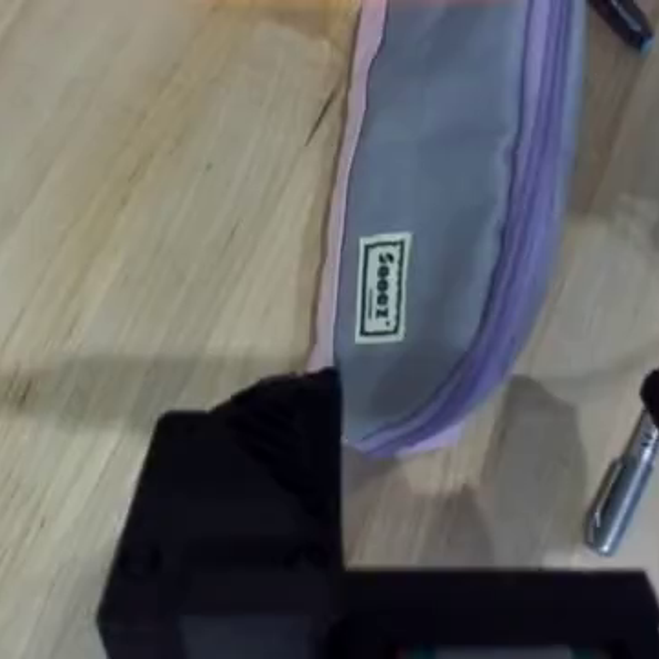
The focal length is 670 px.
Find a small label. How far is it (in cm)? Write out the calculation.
Position in the image: (381, 277)
Endpoints: (379, 342), (385, 234)
Size in pixels = sqrt((385 - 379)**2 + (342 - 234)**2) = 108 px
Actual size ~ 3.9 cm
Distance = focal length * actual size / size in pixels = 670 * 3.9 / 108 = 24.2 cm
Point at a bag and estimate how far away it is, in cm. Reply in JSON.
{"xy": [467, 66], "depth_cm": 23.1}
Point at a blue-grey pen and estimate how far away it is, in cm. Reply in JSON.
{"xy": [630, 469], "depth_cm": 29.6}
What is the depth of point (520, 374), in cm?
30.2
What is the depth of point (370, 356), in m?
0.228
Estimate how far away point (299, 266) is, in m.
0.293
